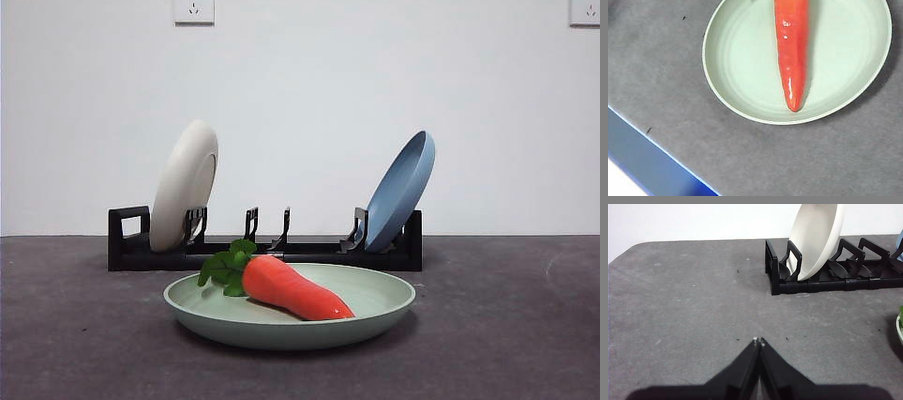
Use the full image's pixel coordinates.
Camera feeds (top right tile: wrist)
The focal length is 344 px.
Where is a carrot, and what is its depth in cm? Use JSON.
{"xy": [791, 39], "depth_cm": 36.4}
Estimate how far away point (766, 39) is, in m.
0.407
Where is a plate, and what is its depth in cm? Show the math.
Pixel: (843, 50)
Edges: (702, 55), (890, 37)
Span in pixels = sqrt((890 - 702)^2 + (55 - 37)^2) = 189 px
Physical span ≈ 20.0 cm
Distance from the camera = focal length * physical span / span in pixels = 344 * 20.0 / 189 = 36.4 cm
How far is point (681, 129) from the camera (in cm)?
41.2
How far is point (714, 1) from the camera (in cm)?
44.9
